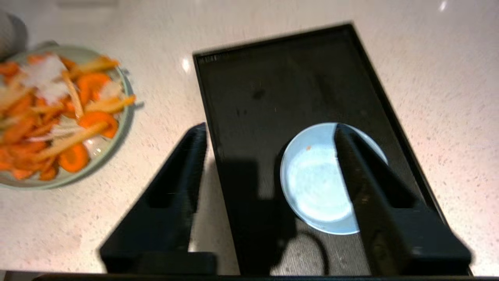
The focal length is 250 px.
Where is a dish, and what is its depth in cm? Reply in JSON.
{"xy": [314, 189], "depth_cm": 30.8}
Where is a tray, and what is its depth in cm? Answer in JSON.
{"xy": [283, 84], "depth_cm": 34.8}
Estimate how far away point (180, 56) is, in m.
0.363
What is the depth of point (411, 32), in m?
0.391
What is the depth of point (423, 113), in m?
0.354
